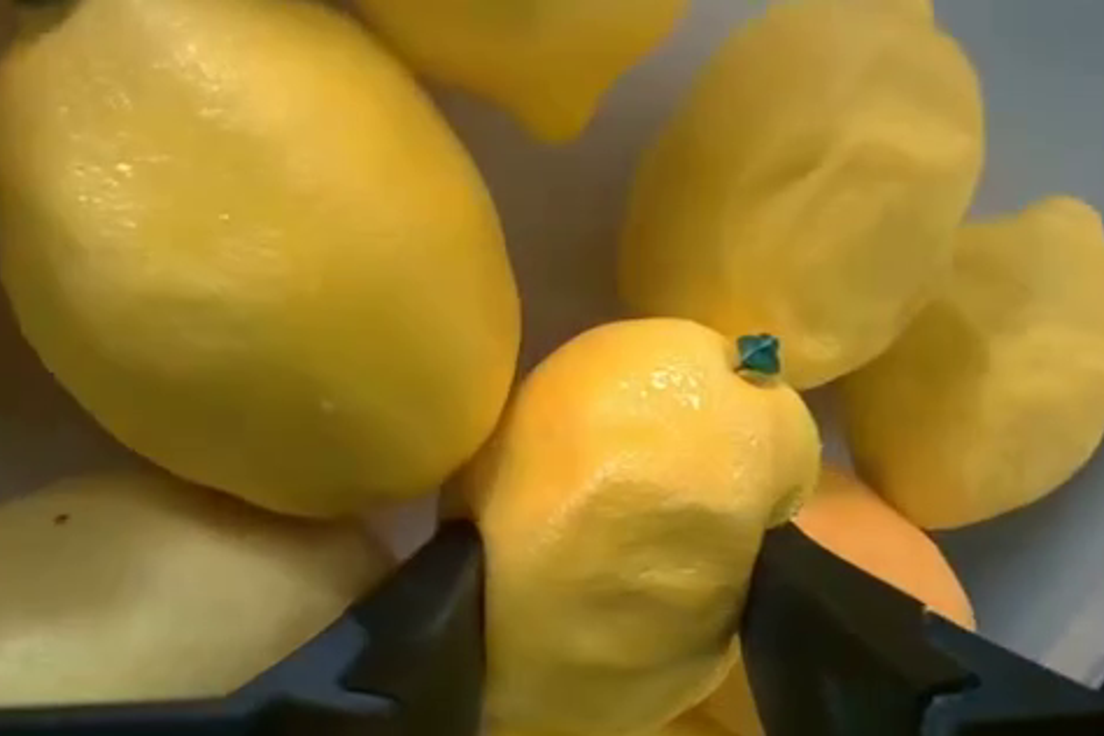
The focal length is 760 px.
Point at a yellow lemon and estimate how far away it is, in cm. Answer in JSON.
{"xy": [814, 159], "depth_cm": 10.5}
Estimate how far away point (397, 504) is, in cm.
9.5
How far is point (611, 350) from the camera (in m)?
0.099
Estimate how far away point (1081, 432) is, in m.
0.143
